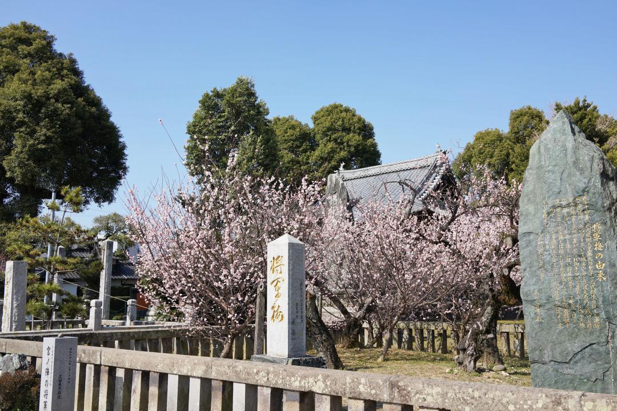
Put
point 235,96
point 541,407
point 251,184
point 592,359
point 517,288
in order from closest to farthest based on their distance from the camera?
point 541,407 < point 592,359 < point 517,288 < point 251,184 < point 235,96

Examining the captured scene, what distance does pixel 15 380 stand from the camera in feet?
18.8

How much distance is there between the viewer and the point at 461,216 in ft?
49.9

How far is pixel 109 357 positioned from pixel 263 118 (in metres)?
18.1

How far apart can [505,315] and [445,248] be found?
11.2m

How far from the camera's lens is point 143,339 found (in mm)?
9164

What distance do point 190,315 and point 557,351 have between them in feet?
23.4

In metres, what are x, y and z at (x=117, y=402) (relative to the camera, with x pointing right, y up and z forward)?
(-1.91, -1.98, 4.90)

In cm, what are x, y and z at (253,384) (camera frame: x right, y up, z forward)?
(-43, -139, 378)

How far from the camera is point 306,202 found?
519 inches

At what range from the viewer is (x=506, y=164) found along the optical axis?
30.1 meters

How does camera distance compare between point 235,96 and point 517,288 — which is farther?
point 235,96

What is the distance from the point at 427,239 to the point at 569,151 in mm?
5547

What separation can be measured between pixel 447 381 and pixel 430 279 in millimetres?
8652

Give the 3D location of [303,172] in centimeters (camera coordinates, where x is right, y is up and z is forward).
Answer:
(-33, 195, 2920)

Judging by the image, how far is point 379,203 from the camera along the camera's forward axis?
14.0 metres

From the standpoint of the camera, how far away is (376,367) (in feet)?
32.0

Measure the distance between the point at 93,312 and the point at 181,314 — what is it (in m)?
4.44

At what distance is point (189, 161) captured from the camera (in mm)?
20719

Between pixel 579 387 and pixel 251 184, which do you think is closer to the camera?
pixel 579 387

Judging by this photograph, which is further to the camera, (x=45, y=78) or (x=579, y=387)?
(x=45, y=78)

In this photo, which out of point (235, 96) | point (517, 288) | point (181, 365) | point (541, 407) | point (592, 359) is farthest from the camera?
point (235, 96)

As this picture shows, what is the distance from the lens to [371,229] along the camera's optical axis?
39.7ft
